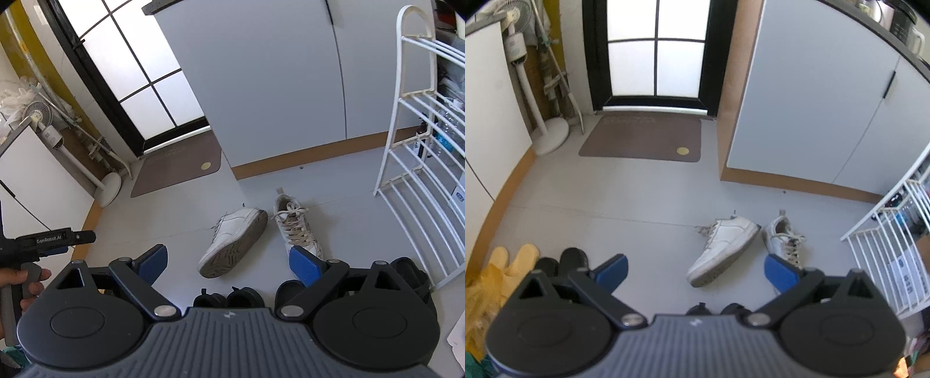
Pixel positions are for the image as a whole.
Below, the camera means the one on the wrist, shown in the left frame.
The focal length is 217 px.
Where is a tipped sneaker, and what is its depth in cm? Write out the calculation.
Location: (232, 241)
Edge pixels: (201, 274), (257, 208)
Size in pixels = √((257 - 201)² + (274 - 208)²) = 87 px
Physical size ≈ 27.9 cm
Distance = focal length × physical size / size in pixels = 217 × 27.9 / 87 = 69.6 cm
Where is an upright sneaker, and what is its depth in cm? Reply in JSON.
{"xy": [296, 224], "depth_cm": 60.9}
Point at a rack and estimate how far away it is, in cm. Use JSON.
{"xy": [407, 145], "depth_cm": 47.6}
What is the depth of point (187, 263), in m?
0.764
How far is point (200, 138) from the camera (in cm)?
129.8
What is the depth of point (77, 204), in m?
1.039
